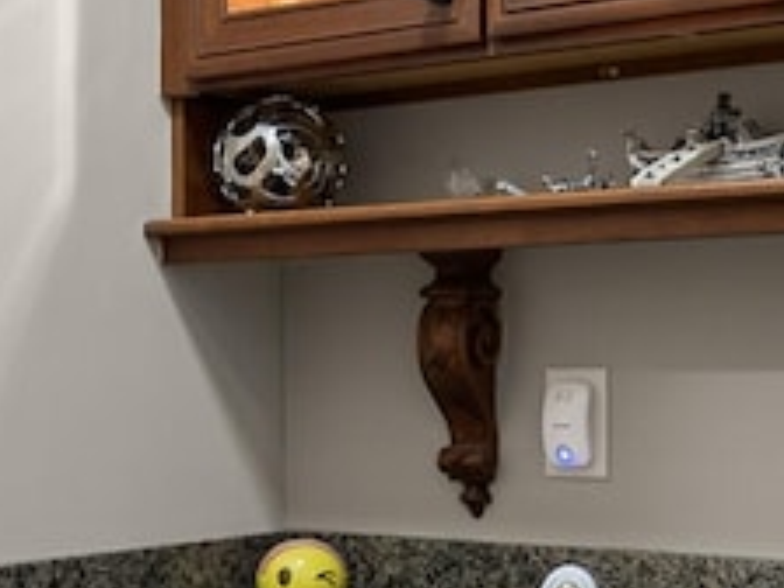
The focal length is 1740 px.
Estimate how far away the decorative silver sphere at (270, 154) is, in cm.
209.4
